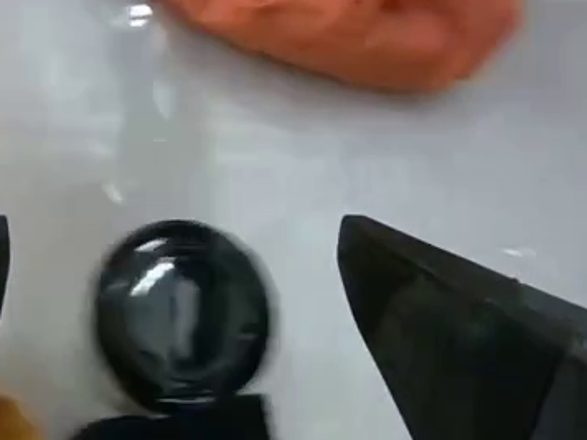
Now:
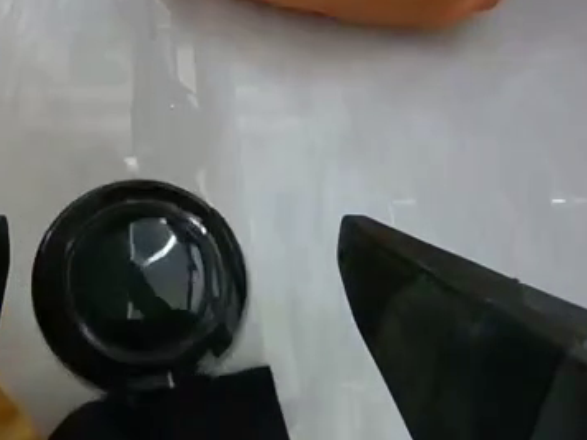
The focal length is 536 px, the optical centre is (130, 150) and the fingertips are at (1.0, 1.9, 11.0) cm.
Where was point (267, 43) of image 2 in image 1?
[270, 94]
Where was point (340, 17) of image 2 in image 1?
[339, 77]
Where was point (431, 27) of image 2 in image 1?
[416, 91]
